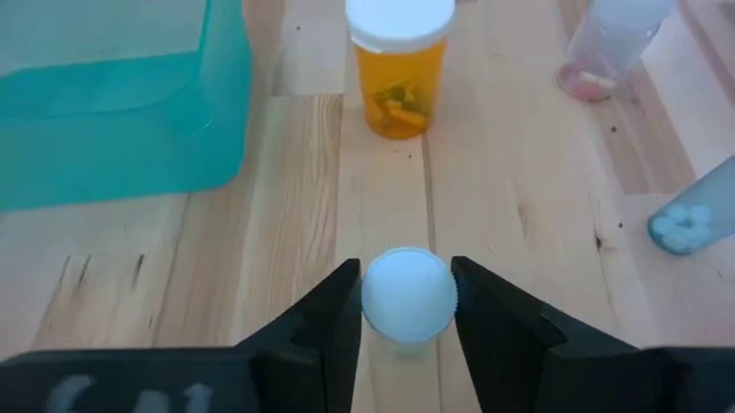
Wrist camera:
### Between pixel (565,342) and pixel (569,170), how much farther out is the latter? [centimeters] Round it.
13 centimeters.

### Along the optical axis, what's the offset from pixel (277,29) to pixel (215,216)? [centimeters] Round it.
-6 centimeters.

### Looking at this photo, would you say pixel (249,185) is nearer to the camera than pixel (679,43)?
Yes.

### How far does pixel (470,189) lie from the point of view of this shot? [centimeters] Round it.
19 centimeters.

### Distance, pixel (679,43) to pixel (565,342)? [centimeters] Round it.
26 centimeters.

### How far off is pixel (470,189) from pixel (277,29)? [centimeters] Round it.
17 centimeters.

